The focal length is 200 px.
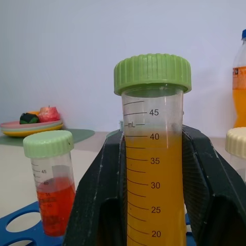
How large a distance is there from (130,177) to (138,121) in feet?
0.079

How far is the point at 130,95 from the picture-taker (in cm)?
8.2

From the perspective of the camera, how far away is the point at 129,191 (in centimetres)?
8.6

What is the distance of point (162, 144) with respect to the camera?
79 mm

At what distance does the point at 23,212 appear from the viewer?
0.191 meters

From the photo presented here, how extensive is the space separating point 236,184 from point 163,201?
1.24 inches

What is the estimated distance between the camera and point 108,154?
7.5cm

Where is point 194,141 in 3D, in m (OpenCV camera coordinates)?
(0.028, 0.007, 0.077)

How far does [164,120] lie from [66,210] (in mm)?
120

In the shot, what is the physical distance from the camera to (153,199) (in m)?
0.082

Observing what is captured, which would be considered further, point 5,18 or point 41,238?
point 5,18

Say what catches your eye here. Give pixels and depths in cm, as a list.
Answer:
- green cap [153, 73]: 7.4 cm

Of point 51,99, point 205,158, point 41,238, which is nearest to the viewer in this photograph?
point 205,158

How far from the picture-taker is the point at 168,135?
0.080 metres

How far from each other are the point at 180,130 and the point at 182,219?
3.9cm

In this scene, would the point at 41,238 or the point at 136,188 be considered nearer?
the point at 136,188

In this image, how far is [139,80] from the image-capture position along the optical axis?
2.96 inches

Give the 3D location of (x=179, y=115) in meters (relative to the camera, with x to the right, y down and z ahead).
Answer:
(0.024, -0.003, 0.084)
